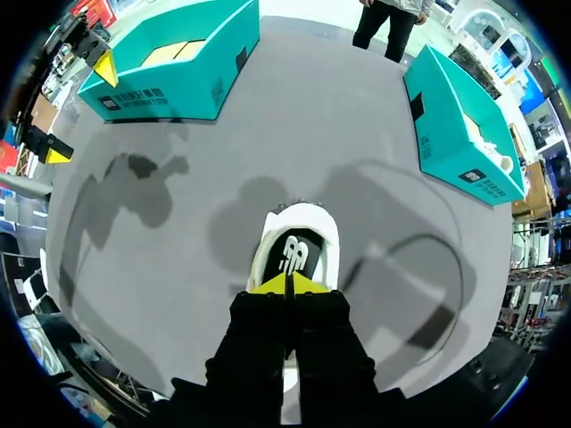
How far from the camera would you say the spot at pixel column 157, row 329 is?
0.217 m
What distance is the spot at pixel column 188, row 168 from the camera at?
0.276 m
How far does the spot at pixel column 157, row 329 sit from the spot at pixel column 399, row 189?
0.501 m
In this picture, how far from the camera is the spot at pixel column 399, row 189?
0.295 m
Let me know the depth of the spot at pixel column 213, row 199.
0.270 m
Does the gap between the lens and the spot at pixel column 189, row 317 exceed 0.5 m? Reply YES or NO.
NO
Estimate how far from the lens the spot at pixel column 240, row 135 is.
0.292 m
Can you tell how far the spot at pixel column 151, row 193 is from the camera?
0.263 m
